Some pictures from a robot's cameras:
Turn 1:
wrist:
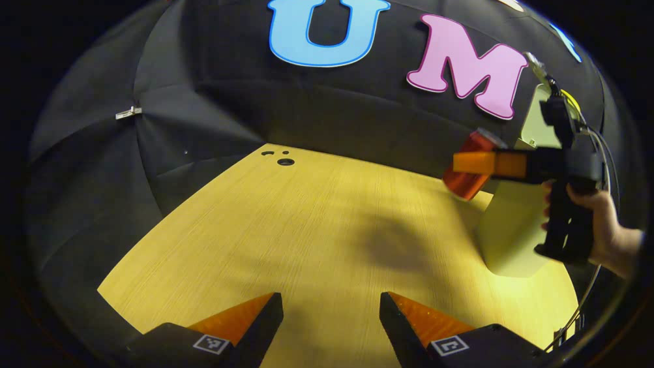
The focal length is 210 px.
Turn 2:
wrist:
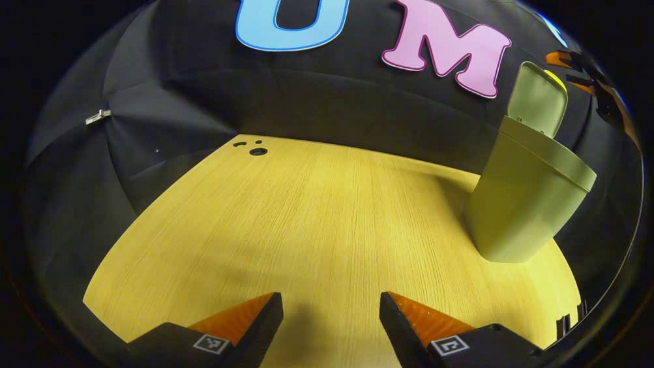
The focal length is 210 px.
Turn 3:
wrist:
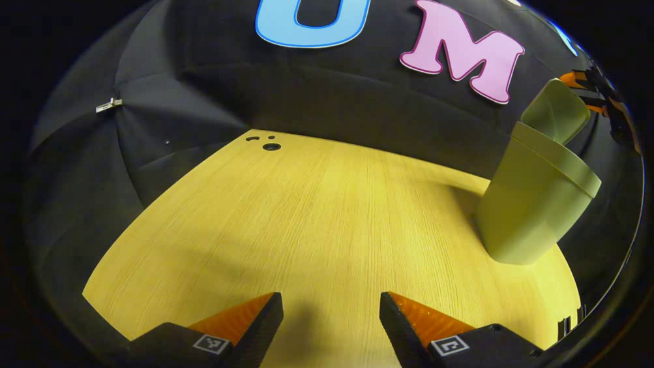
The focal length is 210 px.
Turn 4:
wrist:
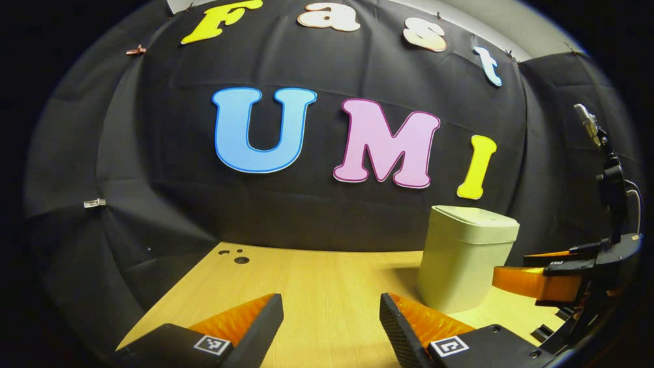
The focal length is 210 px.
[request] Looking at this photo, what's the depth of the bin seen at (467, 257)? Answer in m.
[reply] ~0.33 m
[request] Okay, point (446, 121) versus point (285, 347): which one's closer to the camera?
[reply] Point (285, 347)
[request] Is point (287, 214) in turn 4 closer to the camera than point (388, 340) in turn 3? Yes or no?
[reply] No
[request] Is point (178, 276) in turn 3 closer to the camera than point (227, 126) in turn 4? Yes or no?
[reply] Yes
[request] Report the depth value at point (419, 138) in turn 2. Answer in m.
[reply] ~0.59 m
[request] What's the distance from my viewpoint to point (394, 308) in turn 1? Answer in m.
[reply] ~0.11 m
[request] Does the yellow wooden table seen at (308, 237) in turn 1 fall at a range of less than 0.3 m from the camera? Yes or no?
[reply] No
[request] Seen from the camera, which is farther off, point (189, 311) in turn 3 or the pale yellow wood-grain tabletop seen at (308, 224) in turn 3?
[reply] The pale yellow wood-grain tabletop seen at (308, 224) in turn 3
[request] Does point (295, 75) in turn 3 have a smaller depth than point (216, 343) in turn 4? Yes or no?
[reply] No
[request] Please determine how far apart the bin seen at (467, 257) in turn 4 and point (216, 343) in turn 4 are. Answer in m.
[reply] ~0.44 m
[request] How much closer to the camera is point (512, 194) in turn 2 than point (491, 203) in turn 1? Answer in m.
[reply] 0.13 m
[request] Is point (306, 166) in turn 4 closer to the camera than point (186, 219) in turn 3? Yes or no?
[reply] No
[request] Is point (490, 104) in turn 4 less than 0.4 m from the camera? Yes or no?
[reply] No
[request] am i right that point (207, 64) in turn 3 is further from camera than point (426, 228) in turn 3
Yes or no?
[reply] Yes
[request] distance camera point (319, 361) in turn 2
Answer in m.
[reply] ~0.15 m
